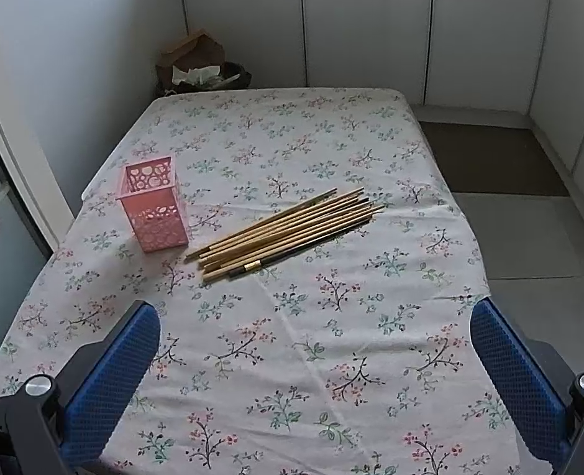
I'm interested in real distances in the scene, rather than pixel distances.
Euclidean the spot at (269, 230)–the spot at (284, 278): 0.082m
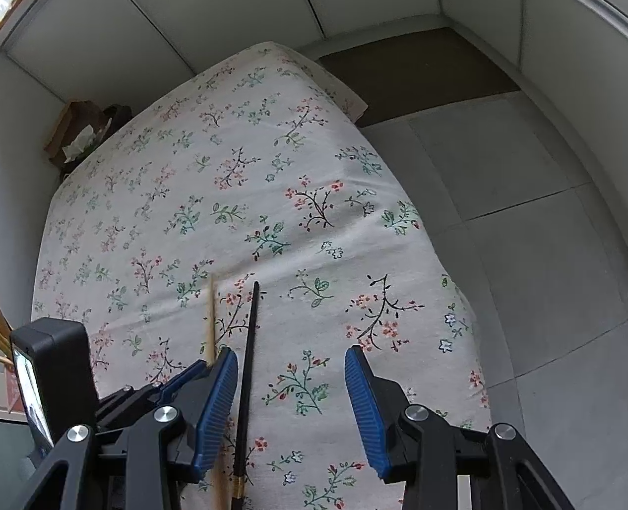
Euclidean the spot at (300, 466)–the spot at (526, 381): 0.430m
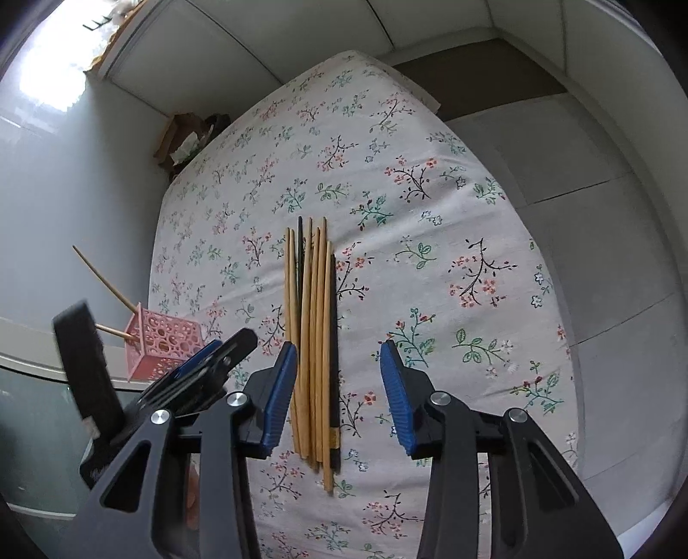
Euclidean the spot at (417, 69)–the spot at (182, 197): 0.835m
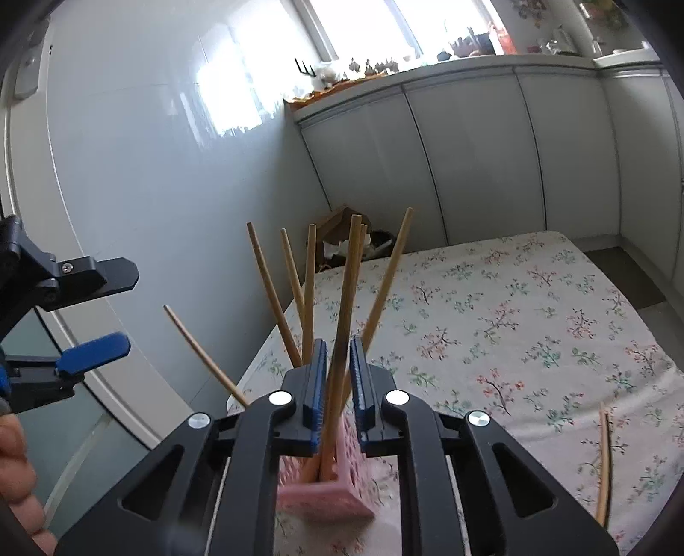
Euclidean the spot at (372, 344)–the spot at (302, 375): 0.271m
